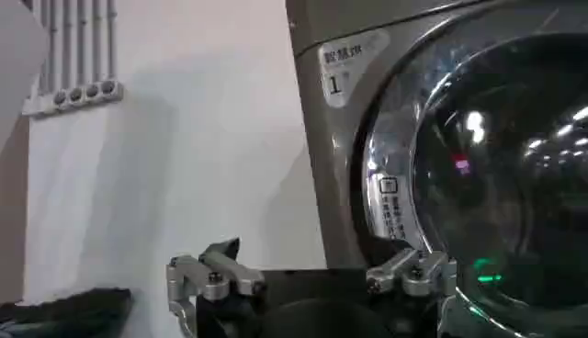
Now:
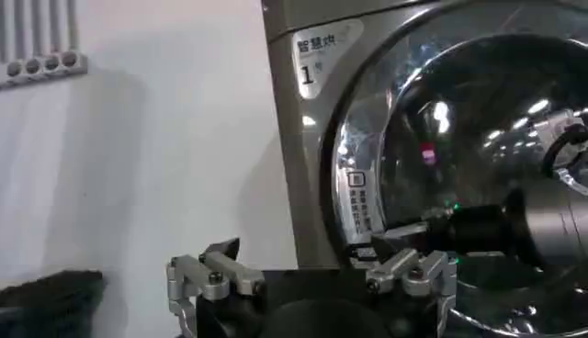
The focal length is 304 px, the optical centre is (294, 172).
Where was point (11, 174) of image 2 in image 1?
[52, 194]
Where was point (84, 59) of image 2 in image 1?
[121, 86]
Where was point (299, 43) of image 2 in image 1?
[326, 54]
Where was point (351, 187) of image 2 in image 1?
[383, 194]
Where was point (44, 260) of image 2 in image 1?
[77, 277]
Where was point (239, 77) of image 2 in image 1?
[264, 98]
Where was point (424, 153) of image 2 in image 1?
[458, 164]
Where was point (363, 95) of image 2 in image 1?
[391, 102]
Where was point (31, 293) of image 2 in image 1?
[65, 309]
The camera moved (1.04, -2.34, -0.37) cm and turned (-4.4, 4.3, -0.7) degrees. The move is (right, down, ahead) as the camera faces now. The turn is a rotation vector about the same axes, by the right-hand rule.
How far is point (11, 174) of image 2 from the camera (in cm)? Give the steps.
Same point in image 1: (52, 194)
Lens distortion: small
With the camera's turn undone = (52, 194) rotated by (4.4, -4.3, 0.7) degrees = (13, 168)
Parallax in y = 168 - 174 = -6 px, too small to triangulate
Estimated depth: about 140.2 cm
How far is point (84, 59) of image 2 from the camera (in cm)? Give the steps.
Same point in image 1: (121, 86)
Lens distortion: small
With the camera's turn undone = (121, 86) rotated by (4.4, -4.3, 0.7) degrees = (86, 53)
Parallax in y = 53 - 59 = -6 px, too small to triangulate
Estimated depth: about 142.4 cm
